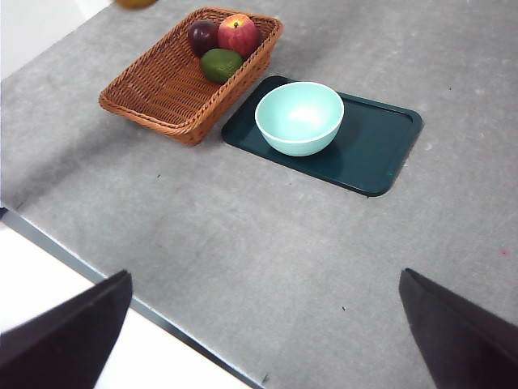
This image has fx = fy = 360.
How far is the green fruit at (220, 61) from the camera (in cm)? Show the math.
Real size ≈ 6.0 cm
Edges: (206, 76), (232, 50)
Size in pixels = √((232 − 206)² + (76 − 50)²) = 37 px
Depth = focal length × real size / size in pixels = 360 × 6.0 / 37 = 58.4 cm
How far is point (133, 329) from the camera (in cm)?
41.3
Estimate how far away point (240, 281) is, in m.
0.425
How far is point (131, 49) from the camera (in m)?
0.753
